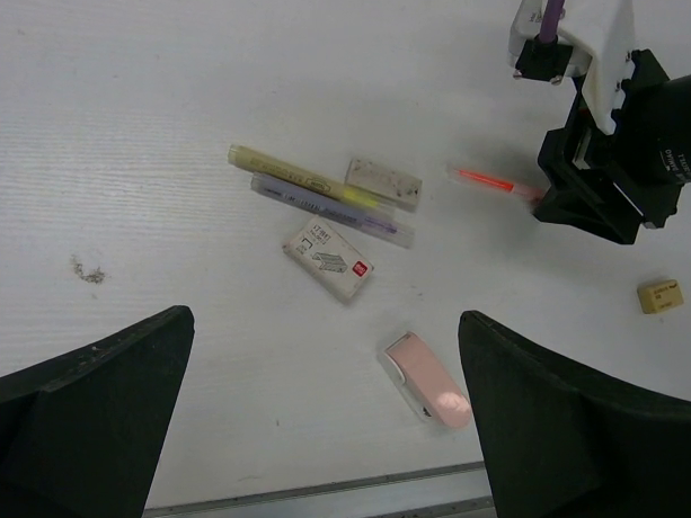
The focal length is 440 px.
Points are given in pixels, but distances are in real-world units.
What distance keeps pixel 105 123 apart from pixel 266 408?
207 millimetres

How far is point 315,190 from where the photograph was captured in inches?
11.84

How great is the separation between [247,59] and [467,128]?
172 millimetres

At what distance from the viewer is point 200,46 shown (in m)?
0.298

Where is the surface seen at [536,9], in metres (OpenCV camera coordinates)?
(0.090, -0.117, 0.208)

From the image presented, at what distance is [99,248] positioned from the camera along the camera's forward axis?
0.866 feet

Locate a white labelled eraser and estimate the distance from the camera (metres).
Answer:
[330,259], 0.287 metres

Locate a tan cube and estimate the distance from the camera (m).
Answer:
[660,295], 0.364 m

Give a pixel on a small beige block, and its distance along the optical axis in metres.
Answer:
(383, 181), 0.310 metres

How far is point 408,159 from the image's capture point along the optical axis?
0.329 meters

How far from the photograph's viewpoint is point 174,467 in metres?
0.259

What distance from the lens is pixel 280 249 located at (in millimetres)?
294

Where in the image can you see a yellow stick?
(300,176)

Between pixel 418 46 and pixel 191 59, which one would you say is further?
pixel 418 46

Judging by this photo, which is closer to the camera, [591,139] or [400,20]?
[591,139]

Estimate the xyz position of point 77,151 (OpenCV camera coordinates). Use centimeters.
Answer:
(-16.5, -6.6, 26.8)

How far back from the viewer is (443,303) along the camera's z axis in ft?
1.054

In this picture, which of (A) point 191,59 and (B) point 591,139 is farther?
(A) point 191,59

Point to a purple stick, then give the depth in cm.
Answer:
[334, 207], 30.0 cm

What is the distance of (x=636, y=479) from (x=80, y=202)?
0.294m

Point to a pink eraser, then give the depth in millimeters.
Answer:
[428, 378], 275 millimeters

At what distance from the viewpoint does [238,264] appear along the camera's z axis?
0.285m

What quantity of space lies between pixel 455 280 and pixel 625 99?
0.498ft
